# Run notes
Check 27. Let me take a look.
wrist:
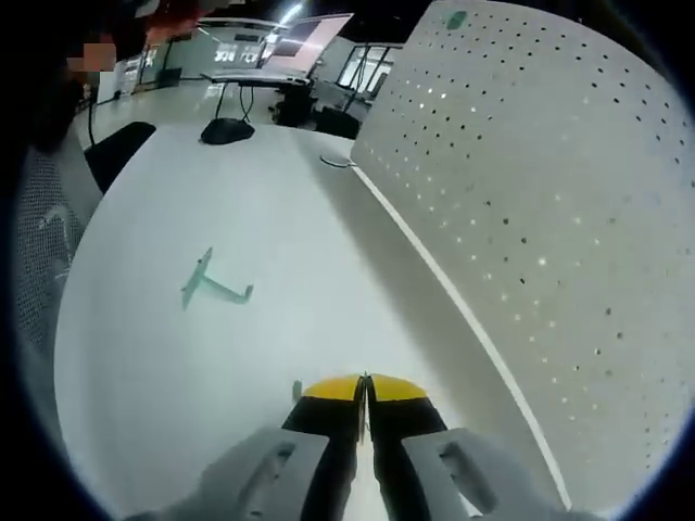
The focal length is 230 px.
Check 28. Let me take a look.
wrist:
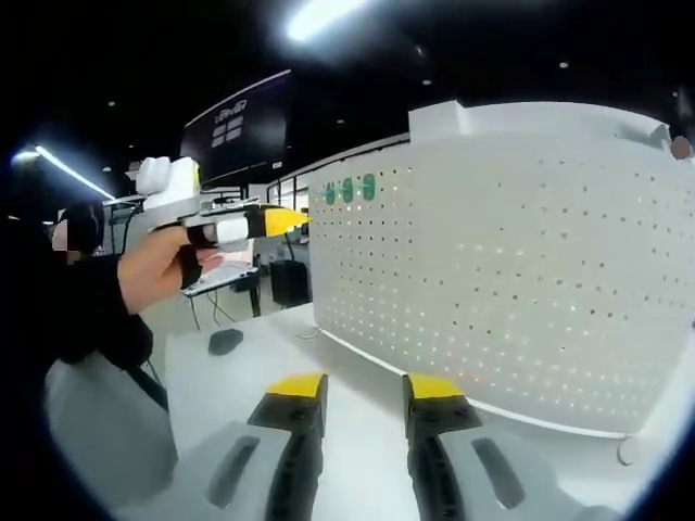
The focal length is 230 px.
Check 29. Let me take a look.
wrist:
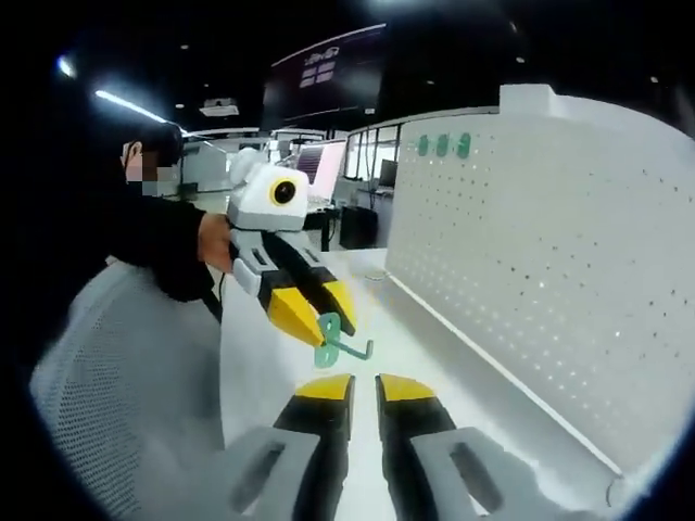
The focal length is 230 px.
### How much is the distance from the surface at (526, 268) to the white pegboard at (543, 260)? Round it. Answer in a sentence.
distance from the surface at (526, 268) to the white pegboard at (543, 260) is roughly 1 inch

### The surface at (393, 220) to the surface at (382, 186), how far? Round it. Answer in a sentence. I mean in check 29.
The direct distance between the surface at (393, 220) and the surface at (382, 186) works out to 101 inches.

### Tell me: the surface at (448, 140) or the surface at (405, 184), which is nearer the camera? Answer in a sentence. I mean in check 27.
Of the two, the surface at (448, 140) and the surface at (405, 184), the one nearest the camera is the surface at (448, 140).

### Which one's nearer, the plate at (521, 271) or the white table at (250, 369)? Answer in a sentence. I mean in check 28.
Between the plate at (521, 271) and the white table at (250, 369), the one more in the foreground is the plate.

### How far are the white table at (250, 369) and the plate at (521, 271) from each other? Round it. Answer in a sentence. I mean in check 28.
The white table at (250, 369) and the plate at (521, 271) sit about 18 inches from each other.

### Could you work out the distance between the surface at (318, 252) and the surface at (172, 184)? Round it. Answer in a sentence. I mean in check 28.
The real-world distance between the surface at (318, 252) and the surface at (172, 184) is approximately 14 inches.

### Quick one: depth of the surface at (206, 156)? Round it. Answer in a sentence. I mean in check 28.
The distance from the camera to the surface at (206, 156) is 25 inches.

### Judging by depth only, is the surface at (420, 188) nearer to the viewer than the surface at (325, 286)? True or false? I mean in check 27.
false

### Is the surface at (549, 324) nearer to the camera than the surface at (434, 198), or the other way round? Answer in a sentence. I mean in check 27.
From the camera's viewpoint, the closer of the surface at (434, 198) and the surface at (549, 324) is the surface at (549, 324).

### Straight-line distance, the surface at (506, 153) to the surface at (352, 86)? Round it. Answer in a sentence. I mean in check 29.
The direct distance between the surface at (506, 153) and the surface at (352, 86) works out to 21 inches.

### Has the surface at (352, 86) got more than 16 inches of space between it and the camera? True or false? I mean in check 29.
true

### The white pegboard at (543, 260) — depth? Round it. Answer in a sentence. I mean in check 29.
The camera is separated from the white pegboard at (543, 260) by 9 inches.

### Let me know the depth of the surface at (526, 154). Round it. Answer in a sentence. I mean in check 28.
In camera coordinates, the surface at (526, 154) has a depth of 7 inches.

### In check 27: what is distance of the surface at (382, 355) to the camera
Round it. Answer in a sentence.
From the lens, the surface at (382, 355) is about 6 inches away.

